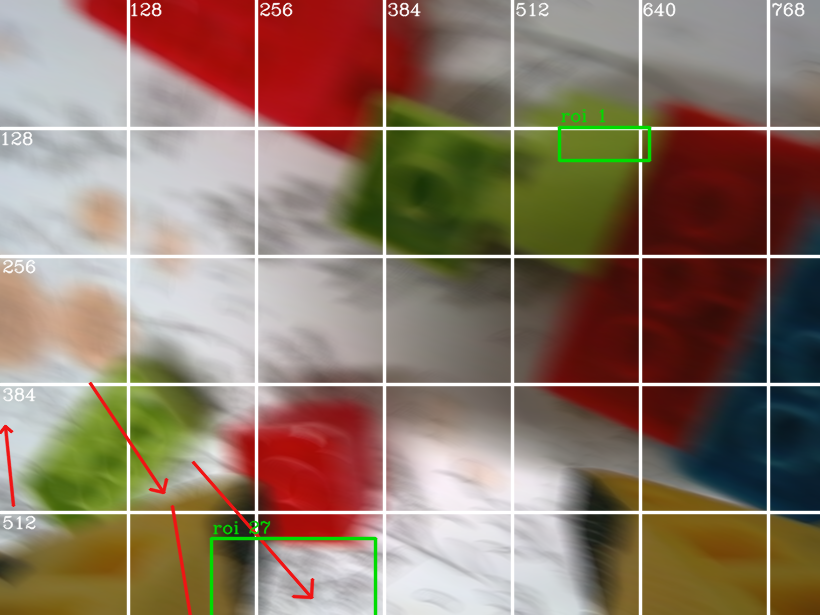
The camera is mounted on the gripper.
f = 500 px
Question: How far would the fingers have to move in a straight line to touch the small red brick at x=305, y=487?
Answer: 48 mm in a straight line.

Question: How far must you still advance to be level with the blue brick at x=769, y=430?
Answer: The blue brick at x=769, y=430: 10 mm.

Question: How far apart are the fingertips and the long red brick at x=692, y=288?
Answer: My estimate: 69 mm.

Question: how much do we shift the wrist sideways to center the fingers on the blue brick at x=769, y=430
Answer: I'd say 70 mm to the right.

